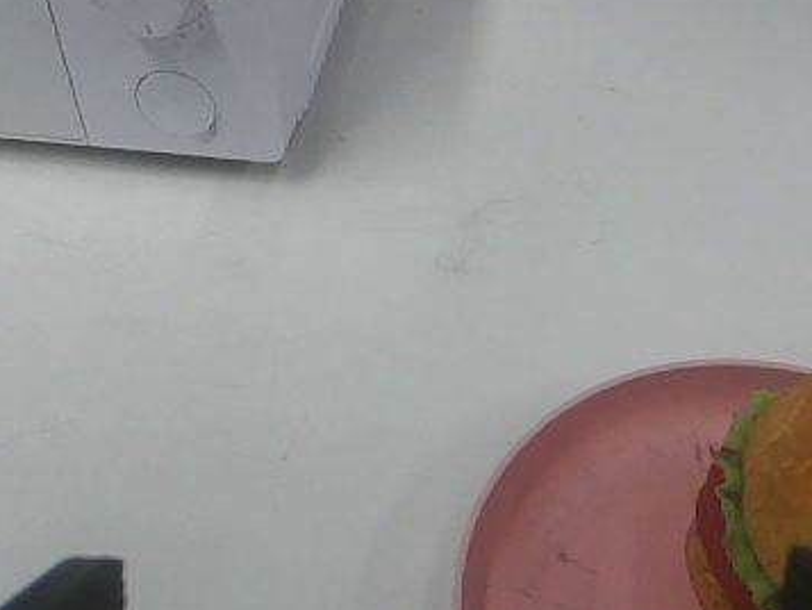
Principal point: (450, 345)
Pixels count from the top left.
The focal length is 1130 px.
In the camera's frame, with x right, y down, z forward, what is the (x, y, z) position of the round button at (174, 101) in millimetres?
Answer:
-124, -106, 508
